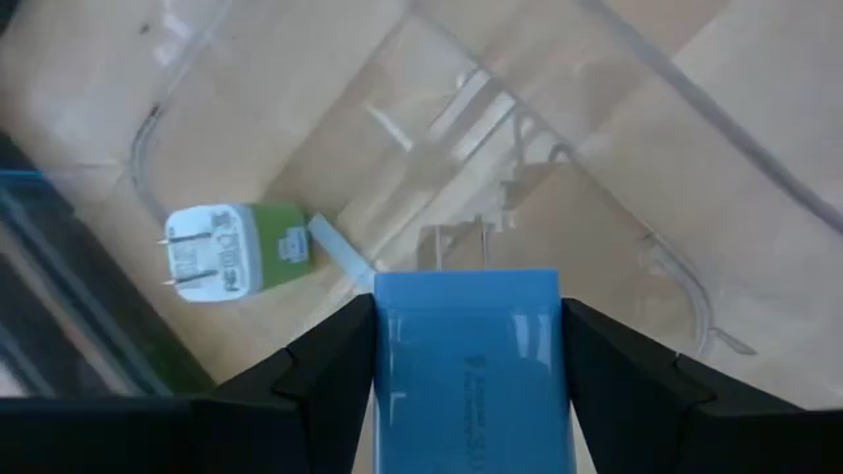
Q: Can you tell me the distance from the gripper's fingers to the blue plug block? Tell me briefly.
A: Close to 1.8 centimetres.
